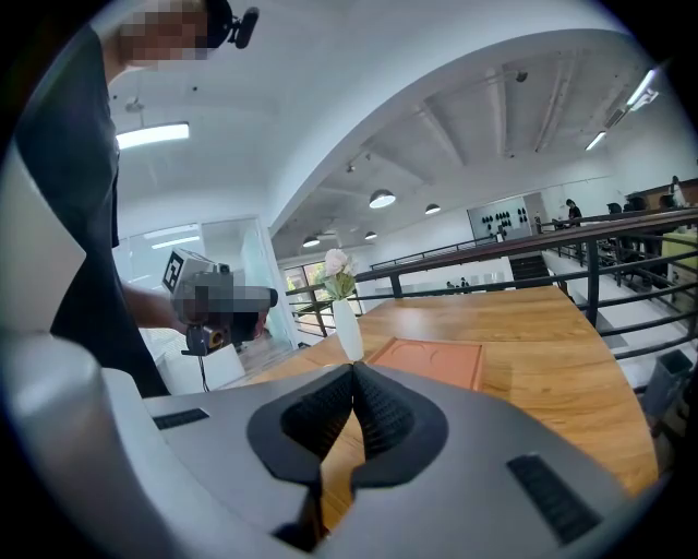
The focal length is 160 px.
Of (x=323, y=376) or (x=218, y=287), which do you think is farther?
(x=218, y=287)

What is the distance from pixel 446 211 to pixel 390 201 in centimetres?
318.3

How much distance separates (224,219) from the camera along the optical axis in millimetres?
2241

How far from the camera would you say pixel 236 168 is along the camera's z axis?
2.285 m

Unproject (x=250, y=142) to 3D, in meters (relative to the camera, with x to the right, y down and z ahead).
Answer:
(-1.563, -2.173, 1.861)

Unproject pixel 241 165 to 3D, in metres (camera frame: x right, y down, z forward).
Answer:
(-1.987, -2.127, 2.296)

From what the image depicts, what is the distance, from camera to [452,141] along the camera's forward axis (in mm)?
2987

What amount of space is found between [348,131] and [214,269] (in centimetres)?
163.4

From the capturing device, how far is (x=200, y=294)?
15.9cm

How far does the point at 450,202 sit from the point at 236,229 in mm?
6146

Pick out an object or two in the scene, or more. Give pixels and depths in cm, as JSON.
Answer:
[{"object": "box", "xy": [429, 363], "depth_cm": 31.5}]

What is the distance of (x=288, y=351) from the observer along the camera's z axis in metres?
2.848

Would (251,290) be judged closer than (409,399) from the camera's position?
No

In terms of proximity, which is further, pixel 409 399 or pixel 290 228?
pixel 290 228

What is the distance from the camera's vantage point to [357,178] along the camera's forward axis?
4.054 m

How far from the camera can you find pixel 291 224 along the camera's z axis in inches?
196.61

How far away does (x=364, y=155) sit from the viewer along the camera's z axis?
3.214 m

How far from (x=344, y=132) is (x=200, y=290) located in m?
1.731
